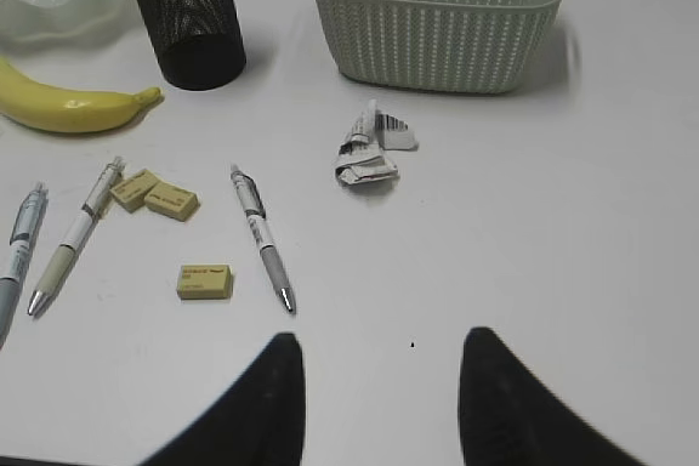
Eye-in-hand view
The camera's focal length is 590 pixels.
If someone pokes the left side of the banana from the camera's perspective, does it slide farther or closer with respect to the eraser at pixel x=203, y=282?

closer

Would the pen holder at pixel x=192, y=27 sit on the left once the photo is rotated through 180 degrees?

no

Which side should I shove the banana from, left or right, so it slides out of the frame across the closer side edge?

right

